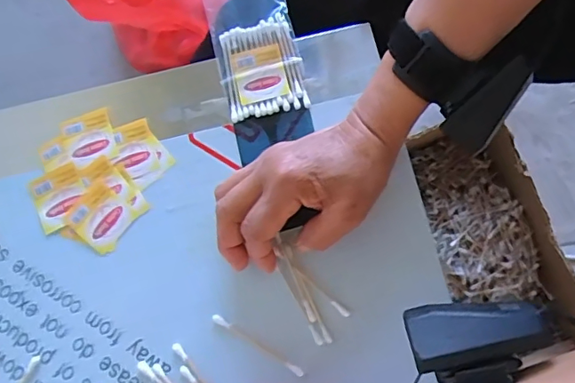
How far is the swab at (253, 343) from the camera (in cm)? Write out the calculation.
Opposite edges: (212, 316), (304, 374)
Real size ≈ 7.5 cm
Size in pixels = √((304 − 212)² + (374 − 316)²) = 109 px
Focal length ≈ 510 px
Distance = focal length × real size ÷ size in pixels = 510 × 7.5 ÷ 109 = 35.1 cm
